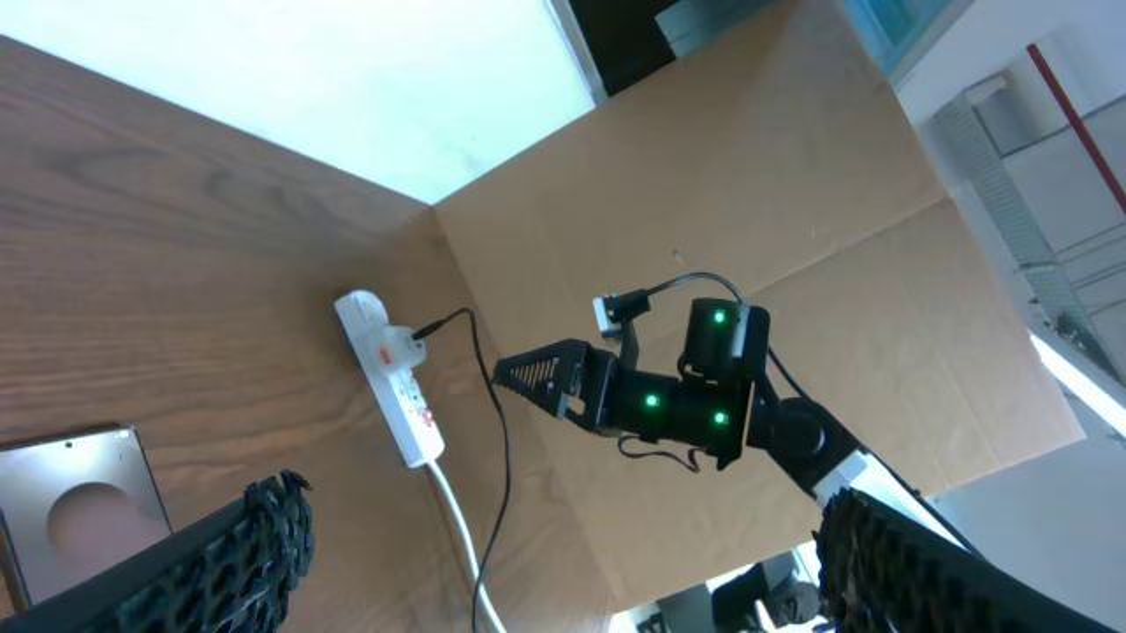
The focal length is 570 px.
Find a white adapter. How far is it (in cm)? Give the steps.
Position in the image: (389, 352)
Edge pixels: (362, 291), (437, 454)
Span in pixels = sqrt((437 - 362)**2 + (454 - 291)**2) = 179 px
Actual span ~ 20.3 cm
Depth = focal length * actual span / span in pixels = 570 * 20.3 / 179 = 64.6 cm
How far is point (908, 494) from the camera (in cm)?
41.2
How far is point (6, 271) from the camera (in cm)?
34.0
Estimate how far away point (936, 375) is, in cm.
87.3
